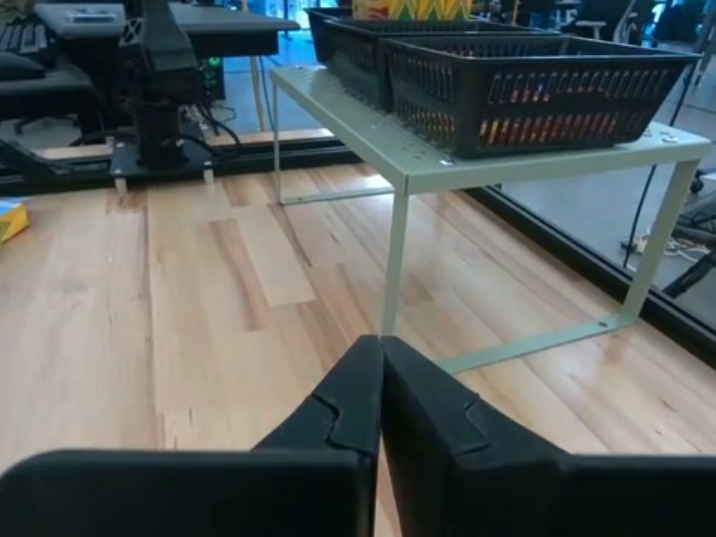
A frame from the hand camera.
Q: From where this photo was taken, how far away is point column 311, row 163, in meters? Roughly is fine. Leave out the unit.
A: 0.69
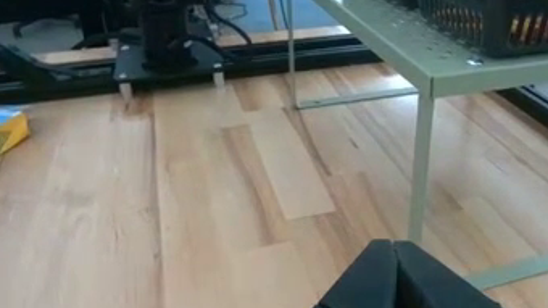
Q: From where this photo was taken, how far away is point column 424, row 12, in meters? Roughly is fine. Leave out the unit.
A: 0.33
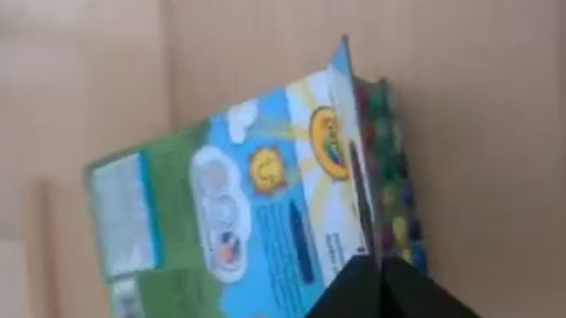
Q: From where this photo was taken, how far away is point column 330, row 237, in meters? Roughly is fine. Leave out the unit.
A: 0.12
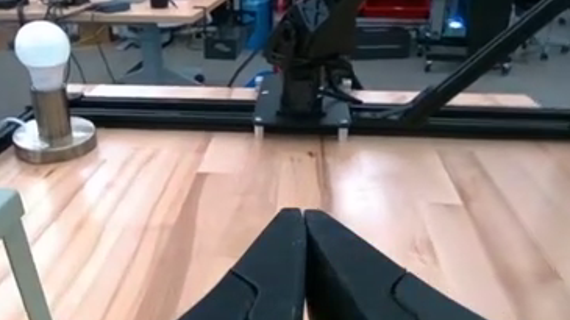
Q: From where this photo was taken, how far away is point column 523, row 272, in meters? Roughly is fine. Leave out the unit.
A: 0.42
